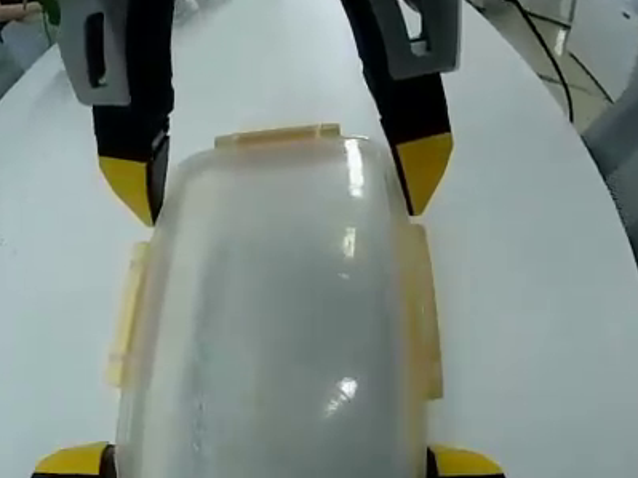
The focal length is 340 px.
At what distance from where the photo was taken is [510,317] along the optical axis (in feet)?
0.540

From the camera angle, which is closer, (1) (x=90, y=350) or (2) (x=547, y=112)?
(1) (x=90, y=350)

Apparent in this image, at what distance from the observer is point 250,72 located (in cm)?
32.7

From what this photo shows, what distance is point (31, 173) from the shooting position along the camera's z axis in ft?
1.082

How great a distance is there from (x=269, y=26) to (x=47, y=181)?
34.8 centimetres

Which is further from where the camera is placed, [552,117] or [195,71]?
[195,71]

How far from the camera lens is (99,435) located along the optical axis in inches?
5.98

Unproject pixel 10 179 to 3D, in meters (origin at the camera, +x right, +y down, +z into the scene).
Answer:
(-0.451, -0.114, 0.344)

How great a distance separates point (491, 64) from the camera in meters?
0.301

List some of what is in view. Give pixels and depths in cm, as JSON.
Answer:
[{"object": "white worktop", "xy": [547, 288], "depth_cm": 17.0}]

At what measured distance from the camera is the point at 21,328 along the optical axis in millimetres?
203

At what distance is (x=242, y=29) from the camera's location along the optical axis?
0.407 m

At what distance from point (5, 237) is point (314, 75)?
392 mm

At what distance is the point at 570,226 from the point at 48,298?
15.98 inches

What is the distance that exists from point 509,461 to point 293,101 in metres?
0.305

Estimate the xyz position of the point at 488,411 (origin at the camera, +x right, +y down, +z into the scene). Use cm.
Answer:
(8.9, 8.3, 14.0)

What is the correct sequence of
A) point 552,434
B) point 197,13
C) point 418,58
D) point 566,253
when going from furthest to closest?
point 197,13, point 566,253, point 552,434, point 418,58

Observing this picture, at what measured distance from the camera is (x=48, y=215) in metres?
0.270
